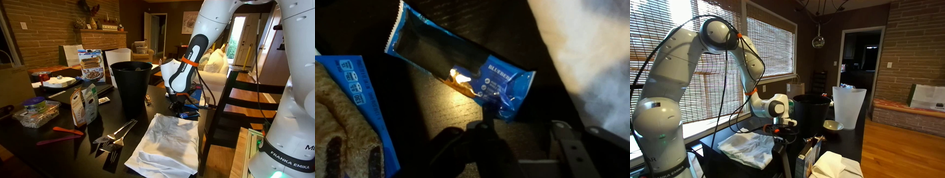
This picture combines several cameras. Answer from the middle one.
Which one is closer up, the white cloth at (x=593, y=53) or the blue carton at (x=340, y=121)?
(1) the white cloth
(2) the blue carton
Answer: (1)
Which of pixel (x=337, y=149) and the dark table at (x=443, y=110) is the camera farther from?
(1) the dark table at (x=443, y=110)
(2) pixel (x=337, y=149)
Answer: (1)
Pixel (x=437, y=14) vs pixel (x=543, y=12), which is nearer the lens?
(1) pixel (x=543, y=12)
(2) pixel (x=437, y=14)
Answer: (1)
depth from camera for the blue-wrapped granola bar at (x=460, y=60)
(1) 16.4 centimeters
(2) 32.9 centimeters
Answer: (1)
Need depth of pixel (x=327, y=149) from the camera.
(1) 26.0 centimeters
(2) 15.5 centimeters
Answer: (2)
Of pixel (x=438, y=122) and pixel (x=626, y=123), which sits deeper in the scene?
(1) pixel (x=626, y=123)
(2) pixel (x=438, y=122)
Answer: (2)
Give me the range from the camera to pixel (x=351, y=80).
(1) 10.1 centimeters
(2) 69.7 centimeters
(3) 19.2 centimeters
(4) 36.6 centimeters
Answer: (3)
